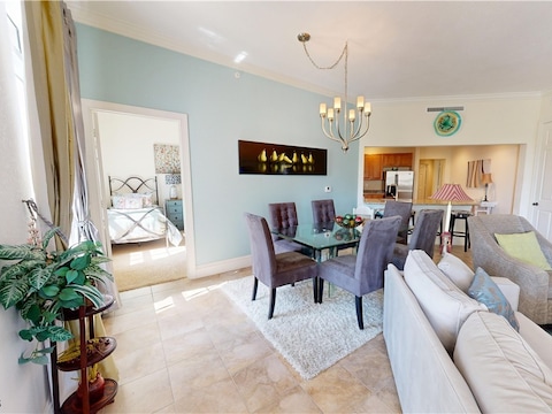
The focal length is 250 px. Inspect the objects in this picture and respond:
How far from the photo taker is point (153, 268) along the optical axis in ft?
12.1

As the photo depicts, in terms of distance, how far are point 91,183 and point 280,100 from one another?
2.54 m

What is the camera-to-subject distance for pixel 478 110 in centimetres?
405

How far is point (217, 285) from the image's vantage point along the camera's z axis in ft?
10.0

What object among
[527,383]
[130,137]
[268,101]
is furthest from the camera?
[130,137]

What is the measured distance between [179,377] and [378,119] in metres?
4.81

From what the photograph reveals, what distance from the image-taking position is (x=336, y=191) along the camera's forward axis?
4.55 m

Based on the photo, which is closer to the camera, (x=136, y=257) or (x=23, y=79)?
(x=23, y=79)

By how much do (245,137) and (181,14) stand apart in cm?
143

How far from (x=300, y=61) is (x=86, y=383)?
3.53 metres

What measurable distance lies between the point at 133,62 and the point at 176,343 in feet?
8.95

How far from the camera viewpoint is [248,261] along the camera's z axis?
3664mm

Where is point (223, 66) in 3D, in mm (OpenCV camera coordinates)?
(-621, -1769, 3210)

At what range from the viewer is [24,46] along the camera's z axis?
1.48 metres

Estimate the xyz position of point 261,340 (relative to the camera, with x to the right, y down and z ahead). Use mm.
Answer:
(-93, 1062, 1991)

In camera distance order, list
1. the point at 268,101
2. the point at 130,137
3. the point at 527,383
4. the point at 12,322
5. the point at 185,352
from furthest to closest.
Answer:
the point at 130,137
the point at 268,101
the point at 185,352
the point at 12,322
the point at 527,383

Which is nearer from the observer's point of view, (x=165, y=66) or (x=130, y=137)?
(x=165, y=66)

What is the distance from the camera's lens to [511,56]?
2727 millimetres

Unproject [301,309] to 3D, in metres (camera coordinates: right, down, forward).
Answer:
(0.27, 0.99, 2.38)

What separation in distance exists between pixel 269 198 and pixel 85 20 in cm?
262

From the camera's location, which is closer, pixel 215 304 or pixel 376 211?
pixel 215 304

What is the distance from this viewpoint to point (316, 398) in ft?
4.75

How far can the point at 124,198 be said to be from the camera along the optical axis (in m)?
5.34
